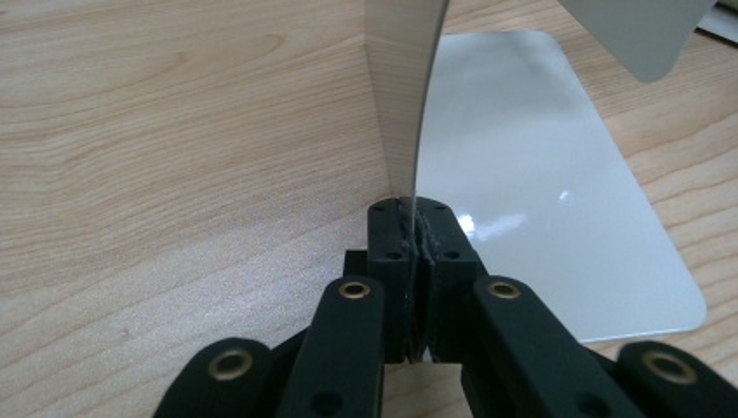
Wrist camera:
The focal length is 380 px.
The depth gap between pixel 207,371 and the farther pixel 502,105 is 9.5 centimeters.
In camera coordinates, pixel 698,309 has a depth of 10.9 centimeters.
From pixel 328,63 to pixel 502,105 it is 7.5 centimeters.
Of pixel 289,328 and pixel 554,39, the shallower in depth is pixel 289,328.
